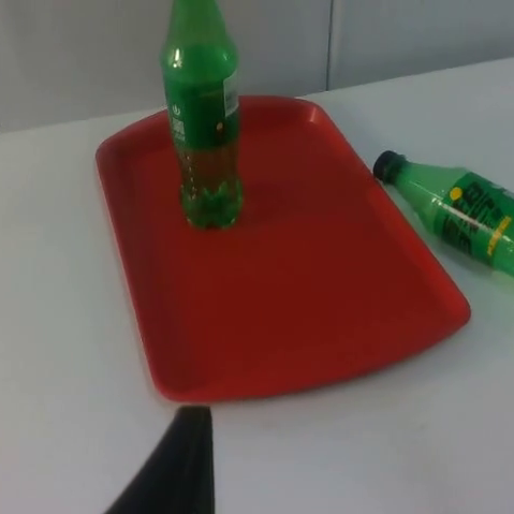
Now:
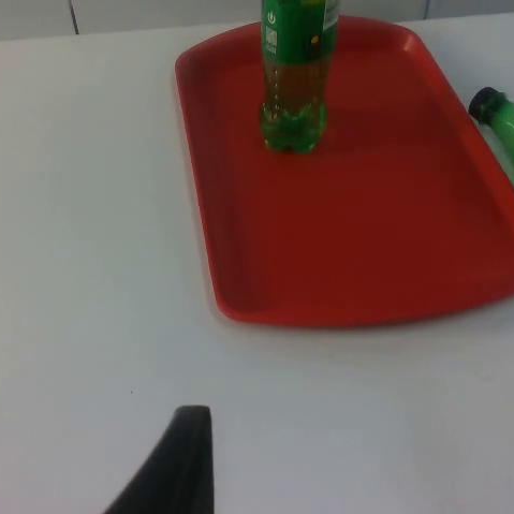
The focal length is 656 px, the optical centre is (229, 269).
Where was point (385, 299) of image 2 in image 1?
[317, 362]
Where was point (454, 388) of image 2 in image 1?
[391, 442]
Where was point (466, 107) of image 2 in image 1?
[371, 171]
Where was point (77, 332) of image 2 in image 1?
[16, 434]
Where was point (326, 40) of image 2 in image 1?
[230, 125]
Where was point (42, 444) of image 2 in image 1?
out of view
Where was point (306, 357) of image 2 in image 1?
[247, 430]
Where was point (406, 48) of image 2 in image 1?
[311, 120]
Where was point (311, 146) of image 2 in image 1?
[232, 221]
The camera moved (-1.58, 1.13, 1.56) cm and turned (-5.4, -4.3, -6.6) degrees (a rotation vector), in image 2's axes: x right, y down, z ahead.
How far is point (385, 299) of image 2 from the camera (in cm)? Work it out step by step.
In image 1: (317, 362)
Lens distortion: small
With the camera's turn undone = (317, 362) rotated by (5.4, 4.3, 6.6) degrees = (359, 313)
Shift in x = 359 - 385 = -26 px
Pixels from centre = 359 - 229 = 130 px
Depth = (focal length × move right - pixels from centre × move ahead) / shift = (656 × (-1.58) - 130 × 1.56) / (-26) = (-1036.48 - 202.8) / (-26) = -1239.28 / (-26) = 47.7 cm
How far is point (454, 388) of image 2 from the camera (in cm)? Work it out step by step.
In image 1: (391, 442)
Lens distortion: small
With the camera's turn undone = (391, 442) rotated by (5.4, 4.3, 6.6) degrees = (423, 400)
Shift in x = 423 - 454 = -31 px
Pixels from centre = 423 - 229 = 194 px
Depth = (focal length × move right - pixels from centre × move ahead) / shift = (656 × (-1.58) - 194 × 1.56) / (-31) = (-1036.48 - 302.64) / (-31) = -1339.12 / (-31) = 43.2 cm
